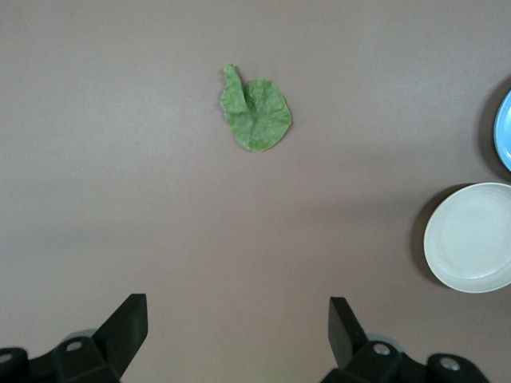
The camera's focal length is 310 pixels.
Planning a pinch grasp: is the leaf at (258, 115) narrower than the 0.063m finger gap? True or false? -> False
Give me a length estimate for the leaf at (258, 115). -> 0.142m
